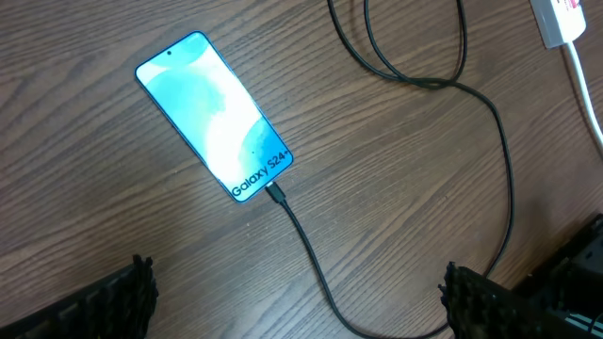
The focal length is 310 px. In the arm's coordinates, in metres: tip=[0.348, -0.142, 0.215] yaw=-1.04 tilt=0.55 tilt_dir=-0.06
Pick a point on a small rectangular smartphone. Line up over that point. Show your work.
Small rectangular smartphone: at (187, 78)
Spot straight below the gripper: (229, 201)
Offset right in the picture ~ -0.041 m
Offset up in the picture ~ 0.117 m
Picture right, in the arm's axes = (cos(yaw), sin(yaw)) = (cos(-1.04), sin(-1.04)) = (0.506, -0.862)
Picture up, in the arm's axes = (-sin(yaw), cos(yaw)) = (0.862, 0.506)
Move = offset right * picture right + offset up * picture up = -0.041 * (0.506, -0.862) + 0.117 * (0.862, 0.506) = (0.080, 0.095) m
Target = tip + move = (0.348, -0.142) + (0.080, 0.095) = (0.428, -0.047) m
Length of the move = sqrt(0.080**2 + 0.095**2) = 0.124 m
Already lined up (within 0.02 m)? 0.124 >= 0.02, so no
